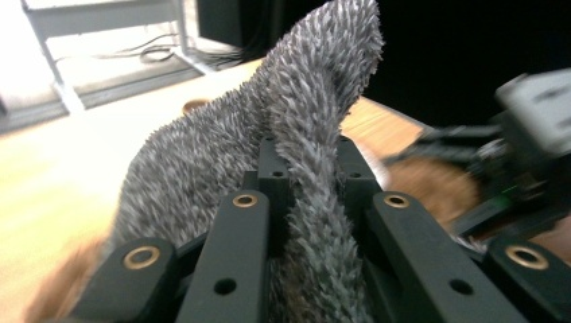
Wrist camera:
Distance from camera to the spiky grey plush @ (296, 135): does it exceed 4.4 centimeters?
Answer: yes
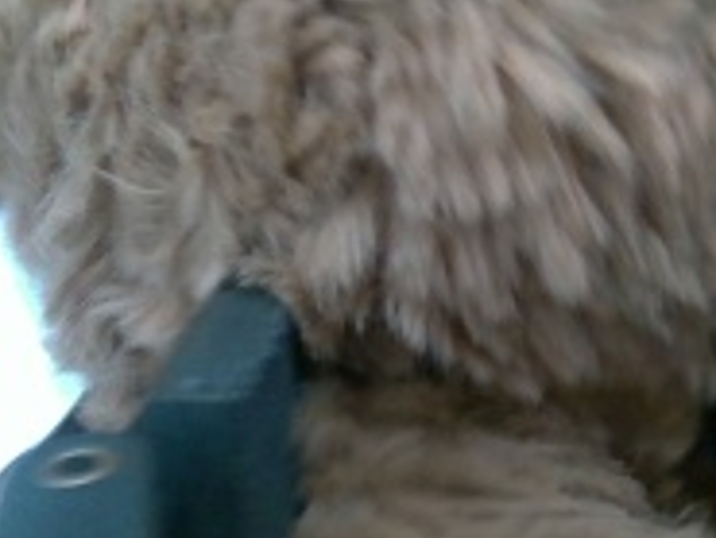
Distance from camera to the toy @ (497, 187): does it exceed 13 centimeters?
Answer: no
